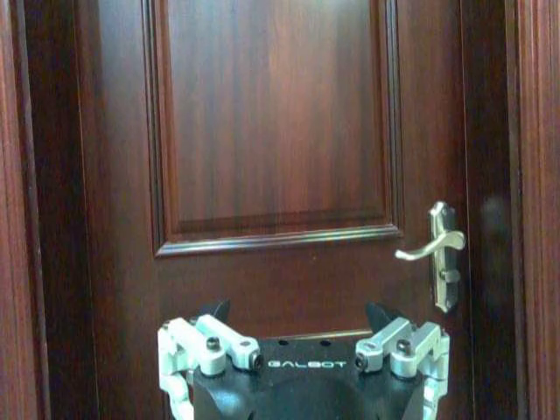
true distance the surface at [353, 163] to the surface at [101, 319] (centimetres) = 52
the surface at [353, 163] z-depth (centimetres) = 54
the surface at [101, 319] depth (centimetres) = 54
